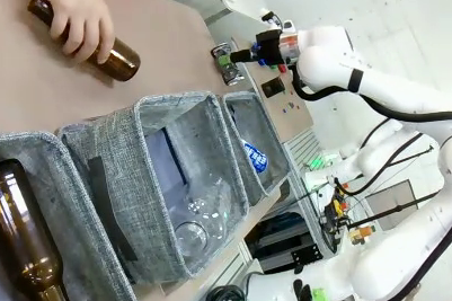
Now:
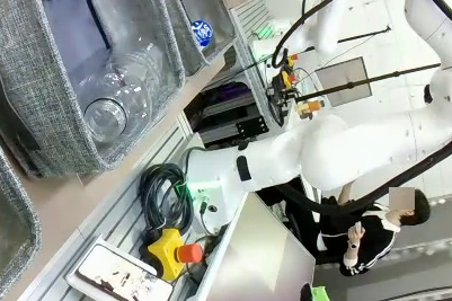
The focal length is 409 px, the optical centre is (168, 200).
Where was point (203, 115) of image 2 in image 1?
[259, 245]
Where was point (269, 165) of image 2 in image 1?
[323, 284]
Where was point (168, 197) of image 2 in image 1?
out of view
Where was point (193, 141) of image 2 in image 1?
[252, 266]
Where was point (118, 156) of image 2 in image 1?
[199, 268]
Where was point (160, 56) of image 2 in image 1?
[228, 189]
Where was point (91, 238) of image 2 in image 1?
out of view
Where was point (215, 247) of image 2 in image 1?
out of view
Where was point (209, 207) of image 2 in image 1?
out of view
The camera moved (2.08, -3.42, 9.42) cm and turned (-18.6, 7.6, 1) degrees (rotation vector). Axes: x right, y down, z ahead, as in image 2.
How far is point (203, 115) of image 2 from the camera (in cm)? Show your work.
In image 1: (259, 245)
Lens distortion: small
With the camera's turn undone = (259, 245) rotated by (18.6, -7.6, -1) degrees = (204, 110)
Parallax in y = 110 - 115 = -5 px, too small to triangulate
Depth: about 230.9 cm
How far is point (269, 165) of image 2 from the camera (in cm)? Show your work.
In image 1: (323, 284)
Lens distortion: too large to triangulate
Depth: about 87.4 cm
